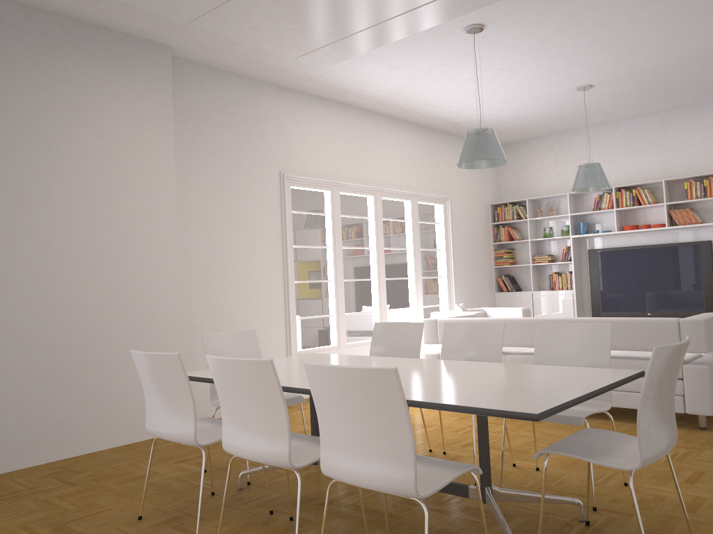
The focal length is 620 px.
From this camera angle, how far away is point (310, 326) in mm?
7049

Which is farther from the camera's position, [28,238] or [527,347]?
[527,347]

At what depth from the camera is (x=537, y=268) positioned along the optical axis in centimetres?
985

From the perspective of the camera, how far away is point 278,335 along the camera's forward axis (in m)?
6.63

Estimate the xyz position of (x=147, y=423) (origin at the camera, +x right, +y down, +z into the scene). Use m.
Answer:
(-1.14, 0.92, 3.36)

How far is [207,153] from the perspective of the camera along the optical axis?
611 centimetres

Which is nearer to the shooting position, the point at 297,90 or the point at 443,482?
the point at 443,482

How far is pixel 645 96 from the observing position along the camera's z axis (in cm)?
797

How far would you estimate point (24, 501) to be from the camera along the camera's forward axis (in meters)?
3.75

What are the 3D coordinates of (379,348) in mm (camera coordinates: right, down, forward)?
(180, 725, 4758)

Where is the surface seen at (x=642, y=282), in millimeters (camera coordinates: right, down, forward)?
(4060, 406, 8769)

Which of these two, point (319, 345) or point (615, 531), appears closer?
point (615, 531)

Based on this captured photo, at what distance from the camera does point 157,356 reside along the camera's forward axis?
3113mm

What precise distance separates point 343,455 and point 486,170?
841cm

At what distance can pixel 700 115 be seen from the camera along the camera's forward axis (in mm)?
8448

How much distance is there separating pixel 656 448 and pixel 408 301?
19.9 feet

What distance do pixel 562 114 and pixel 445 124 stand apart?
1628 millimetres

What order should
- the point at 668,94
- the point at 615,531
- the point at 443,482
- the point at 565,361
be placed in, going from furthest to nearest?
1. the point at 668,94
2. the point at 565,361
3. the point at 615,531
4. the point at 443,482

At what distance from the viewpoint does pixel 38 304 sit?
4.66 meters

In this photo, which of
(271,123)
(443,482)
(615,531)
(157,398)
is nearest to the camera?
(443,482)

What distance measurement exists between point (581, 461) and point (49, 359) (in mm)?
3898

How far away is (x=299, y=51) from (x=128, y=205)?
6.59ft

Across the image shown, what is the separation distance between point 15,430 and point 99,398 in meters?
0.64
